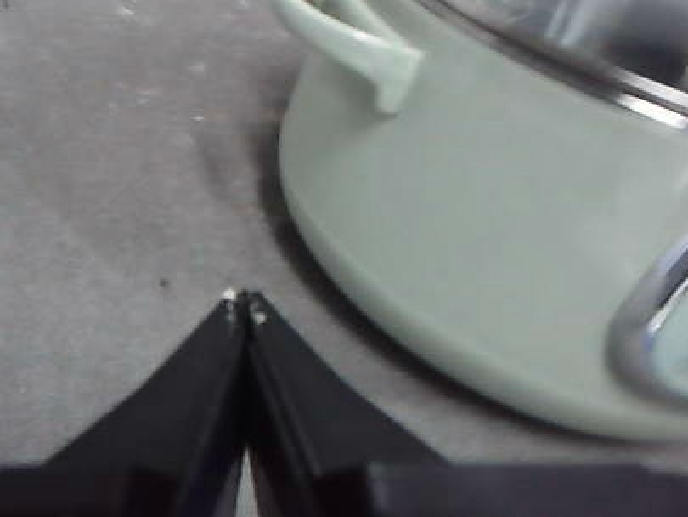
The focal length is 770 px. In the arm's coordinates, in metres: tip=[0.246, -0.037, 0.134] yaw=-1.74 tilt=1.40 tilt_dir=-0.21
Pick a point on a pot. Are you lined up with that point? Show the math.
Pot: at (488, 211)
Spot straight below the gripper: below the picture
Error right in the picture ≈ 0.089 m
Error up in the picture ≈ 0.107 m
Picture right, in the arm's axes = (cos(yaw), sin(yaw)) = (cos(-1.74), sin(-1.74)) = (-0.168, -0.986)
Picture up, in the arm's axes = (-sin(yaw), cos(yaw)) = (0.986, -0.168)
Move = error right × picture right + error up × picture up = 0.089 × (-0.168, -0.986) + 0.107 × (0.986, -0.168) = (0.091, -0.106) m
Goal = tip + move = (0.246, -0.037) + (0.091, -0.106) = (0.337, -0.143) m
Distance to move = √(0.091² + (-0.106)²) = 0.140 m
Lined up (within 0.02 m)? 0.140 ≥ 0.02, so no
